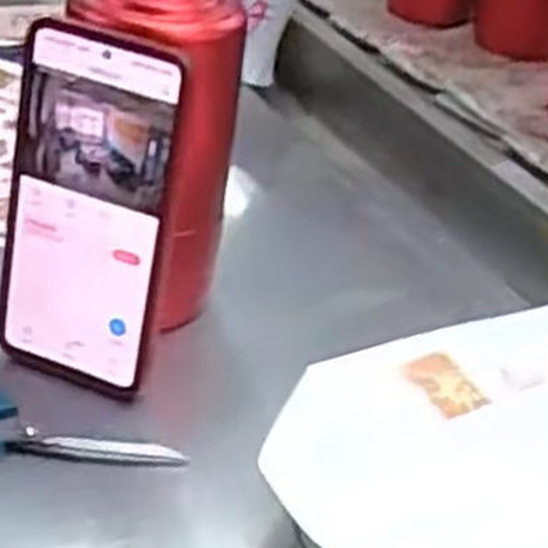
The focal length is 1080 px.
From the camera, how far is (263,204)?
83.9 centimetres

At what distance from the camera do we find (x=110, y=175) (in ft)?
1.632

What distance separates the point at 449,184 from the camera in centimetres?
74.3

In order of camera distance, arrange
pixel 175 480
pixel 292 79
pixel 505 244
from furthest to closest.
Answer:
pixel 292 79, pixel 505 244, pixel 175 480

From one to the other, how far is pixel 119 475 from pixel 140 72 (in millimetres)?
178

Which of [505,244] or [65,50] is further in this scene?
[505,244]

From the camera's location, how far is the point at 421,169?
757mm

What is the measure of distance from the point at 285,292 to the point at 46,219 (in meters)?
0.320

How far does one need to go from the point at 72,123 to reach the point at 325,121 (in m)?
0.446

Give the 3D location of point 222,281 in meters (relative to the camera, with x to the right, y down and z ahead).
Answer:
(-0.040, 0.006, 0.831)

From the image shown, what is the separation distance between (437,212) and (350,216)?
7.5 centimetres

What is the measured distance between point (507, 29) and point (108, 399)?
1.791ft

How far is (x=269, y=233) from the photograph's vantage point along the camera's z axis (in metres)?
0.826

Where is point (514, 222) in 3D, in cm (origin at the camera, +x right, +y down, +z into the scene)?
(15.8, -3.4, 71.0)

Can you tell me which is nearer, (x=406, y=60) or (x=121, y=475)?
(x=121, y=475)

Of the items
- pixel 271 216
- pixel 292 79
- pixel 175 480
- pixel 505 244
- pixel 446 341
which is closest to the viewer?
pixel 175 480

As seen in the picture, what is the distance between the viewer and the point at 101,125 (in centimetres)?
49.3

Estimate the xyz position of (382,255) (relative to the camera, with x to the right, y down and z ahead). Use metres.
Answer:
(0.079, -0.014, 0.787)

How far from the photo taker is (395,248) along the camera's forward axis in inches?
30.82

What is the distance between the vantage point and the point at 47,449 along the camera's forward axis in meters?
0.489

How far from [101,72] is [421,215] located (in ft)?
1.101

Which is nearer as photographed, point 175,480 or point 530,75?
point 175,480

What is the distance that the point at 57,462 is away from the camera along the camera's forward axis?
0.488 metres
